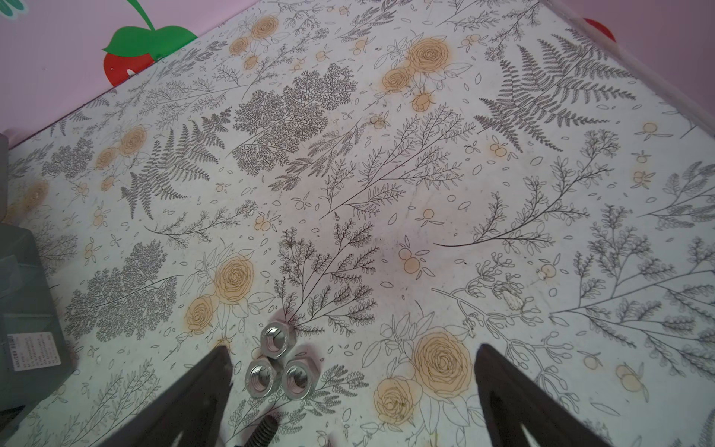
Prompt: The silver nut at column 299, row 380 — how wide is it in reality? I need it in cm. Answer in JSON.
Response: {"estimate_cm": 2.6}

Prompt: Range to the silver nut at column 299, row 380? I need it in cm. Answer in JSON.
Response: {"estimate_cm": 18.8}

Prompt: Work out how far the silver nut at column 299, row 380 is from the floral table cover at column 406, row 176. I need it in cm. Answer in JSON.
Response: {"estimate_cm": 17.7}

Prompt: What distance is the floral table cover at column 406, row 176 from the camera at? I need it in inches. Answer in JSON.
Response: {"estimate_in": 8.9}

